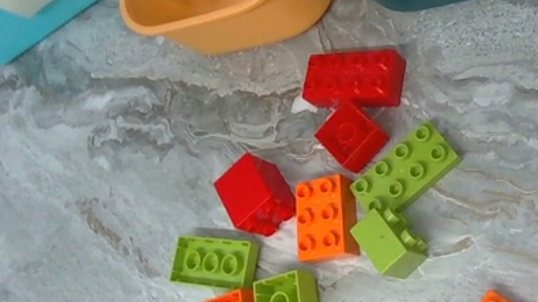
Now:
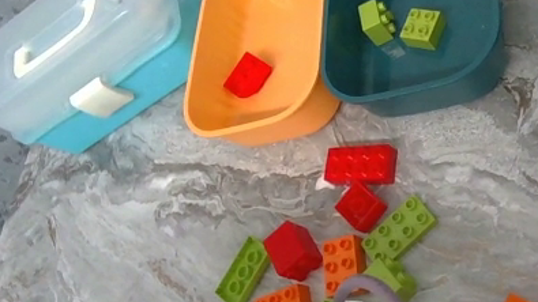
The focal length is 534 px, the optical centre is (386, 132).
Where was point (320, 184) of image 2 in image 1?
[298, 105]
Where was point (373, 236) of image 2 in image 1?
[368, 176]
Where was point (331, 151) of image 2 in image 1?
[314, 59]
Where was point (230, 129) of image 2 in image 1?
[175, 24]
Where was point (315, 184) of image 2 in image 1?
[291, 105]
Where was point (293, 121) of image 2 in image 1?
[265, 17]
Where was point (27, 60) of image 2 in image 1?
out of view
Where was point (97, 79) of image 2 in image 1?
out of view
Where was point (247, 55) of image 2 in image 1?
out of view
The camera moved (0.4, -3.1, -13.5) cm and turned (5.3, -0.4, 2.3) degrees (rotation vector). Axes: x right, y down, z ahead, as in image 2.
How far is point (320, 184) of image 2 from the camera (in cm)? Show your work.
Match in image 1: (298, 105)
Lens distortion: small
Corrected for the turn = (298, 105) rotated by (-5.3, 0.4, -2.3) degrees = (302, 158)
Shift in y = 158 − 184 = -26 px
Pixels from centre = 158 − 132 = 26 px
Depth = (focal length × move down − pixels from centre × move ahead) ÷ shift = (534 × (-3.1) − 26 × (-13.5)) ÷ (-26) = (-1655.4 − (-351)) ÷ (-26) = -1304.4 ÷ (-26) = 50.2 cm
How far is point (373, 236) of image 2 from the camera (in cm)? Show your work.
Match in image 1: (368, 176)
Lens distortion: small
Corrected for the turn = (368, 176) rotated by (-5.3, 0.4, -2.3) degrees = (374, 227)
Shift in y = 227 − 236 = -9 px, too small to triangulate
Estimated depth ≈ 45.2 cm
